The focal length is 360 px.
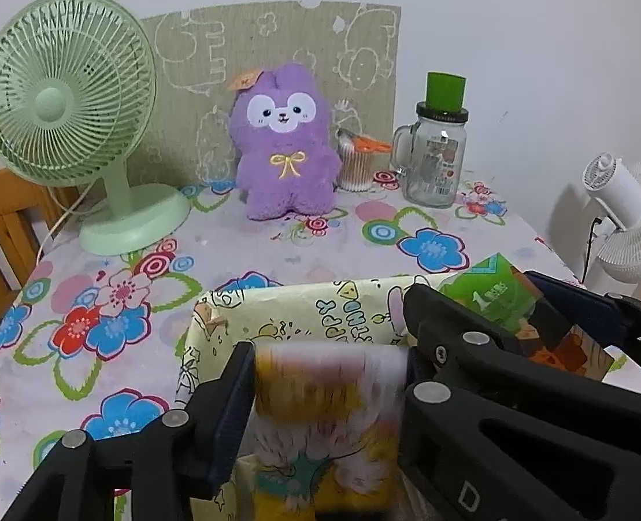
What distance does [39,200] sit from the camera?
0.468 m

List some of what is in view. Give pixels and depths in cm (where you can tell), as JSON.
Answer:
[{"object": "purple plush", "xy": [284, 144], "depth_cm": 42.4}, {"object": "cotton swab cup", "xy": [359, 162], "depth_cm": 49.2}, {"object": "green desk fan", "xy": [76, 115], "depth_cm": 26.2}, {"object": "white floor fan", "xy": [636, 220]}, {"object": "green pack", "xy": [497, 300], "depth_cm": 11.9}, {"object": "pale yellow cartoon-print box", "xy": [301, 312], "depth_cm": 20.9}]

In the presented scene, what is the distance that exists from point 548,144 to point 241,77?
607 millimetres

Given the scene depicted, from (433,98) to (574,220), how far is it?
23.94 inches

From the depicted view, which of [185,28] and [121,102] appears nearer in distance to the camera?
[121,102]

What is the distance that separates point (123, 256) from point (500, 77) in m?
0.660

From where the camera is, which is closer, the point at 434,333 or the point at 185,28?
the point at 434,333

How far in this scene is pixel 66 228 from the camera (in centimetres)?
45.3

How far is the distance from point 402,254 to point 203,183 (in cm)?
34.8

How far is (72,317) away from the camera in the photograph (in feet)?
1.019

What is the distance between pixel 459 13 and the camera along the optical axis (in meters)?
0.441

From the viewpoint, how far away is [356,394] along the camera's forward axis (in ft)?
0.317

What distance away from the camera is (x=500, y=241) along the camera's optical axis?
41.6 cm

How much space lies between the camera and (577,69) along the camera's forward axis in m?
0.502

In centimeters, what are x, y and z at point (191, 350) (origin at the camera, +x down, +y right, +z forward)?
(4.5, -6.5, 16.8)

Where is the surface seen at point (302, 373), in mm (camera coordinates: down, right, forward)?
(32, -5, 98)

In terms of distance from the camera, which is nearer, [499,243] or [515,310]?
[515,310]

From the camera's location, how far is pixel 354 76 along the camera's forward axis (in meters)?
0.493
